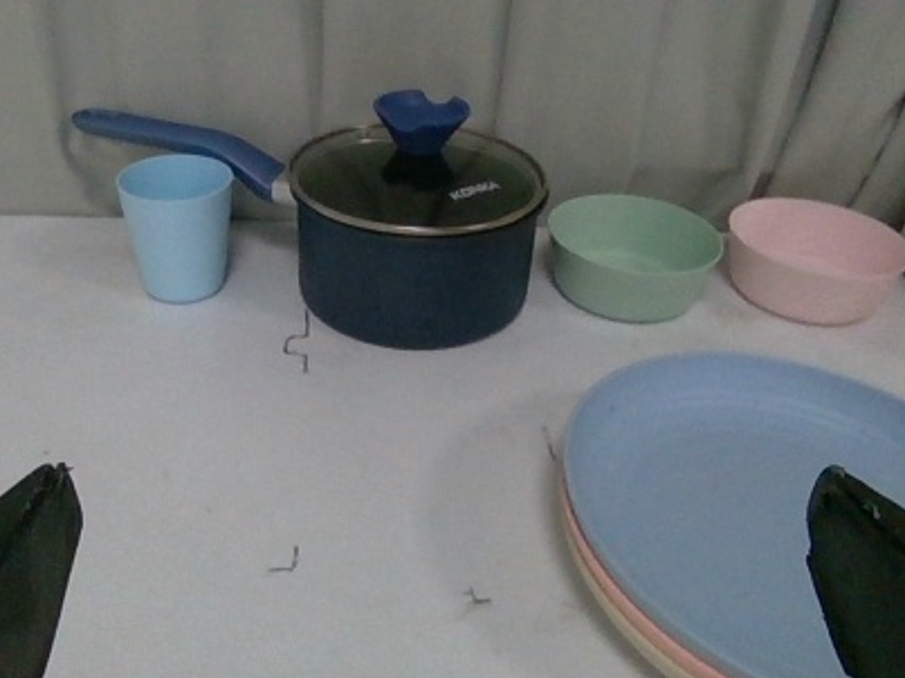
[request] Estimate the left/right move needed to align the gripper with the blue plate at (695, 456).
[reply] 17.7 centimetres right.
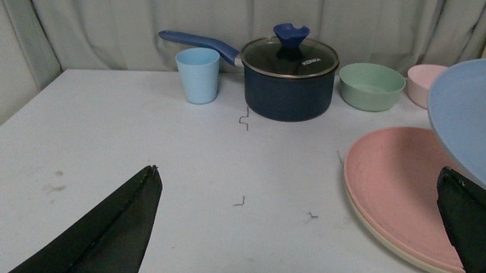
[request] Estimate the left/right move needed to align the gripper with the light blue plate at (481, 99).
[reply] 24.9 centimetres right.
